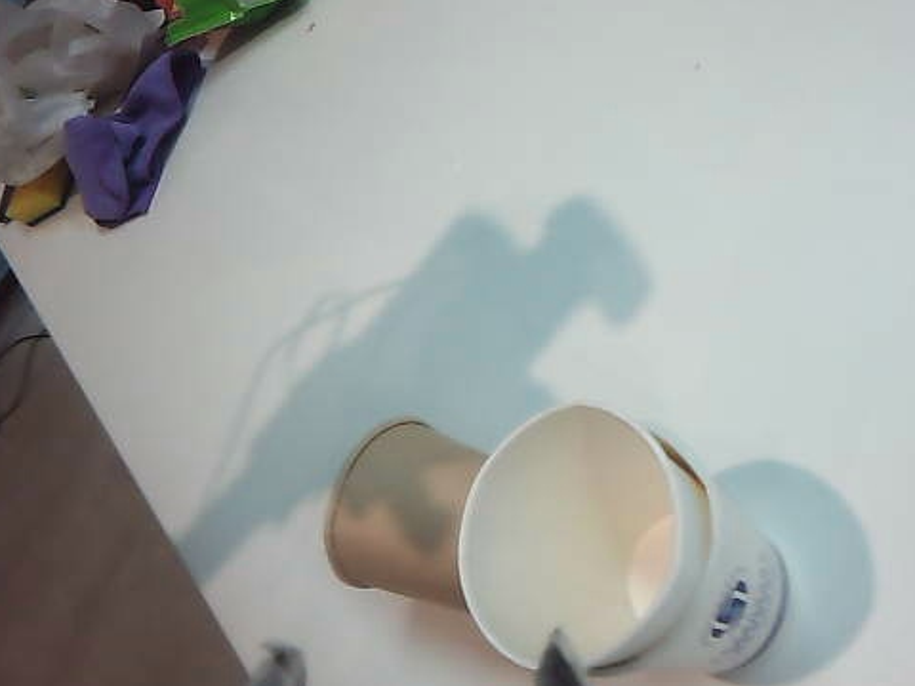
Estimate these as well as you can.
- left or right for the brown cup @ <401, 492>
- Left
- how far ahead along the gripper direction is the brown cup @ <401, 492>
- 19.6 cm
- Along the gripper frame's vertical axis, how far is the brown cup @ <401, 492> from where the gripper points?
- 16.1 cm down
